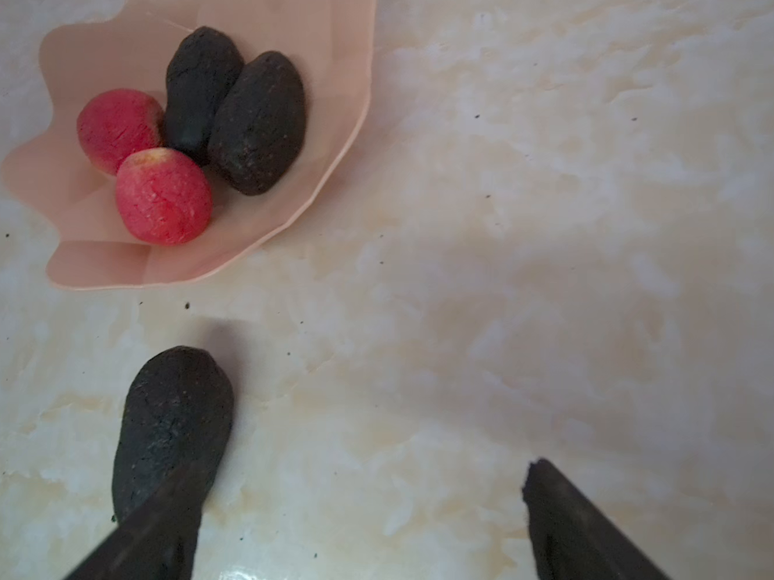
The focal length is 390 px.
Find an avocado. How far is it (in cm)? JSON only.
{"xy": [256, 139], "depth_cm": 22.7}
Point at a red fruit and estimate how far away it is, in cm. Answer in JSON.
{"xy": [163, 195], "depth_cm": 21.9}
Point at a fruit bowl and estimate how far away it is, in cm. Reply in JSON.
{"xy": [288, 4], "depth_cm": 27.4}
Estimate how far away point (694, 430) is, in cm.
17.6
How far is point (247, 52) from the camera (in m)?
0.296
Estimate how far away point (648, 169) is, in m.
0.214
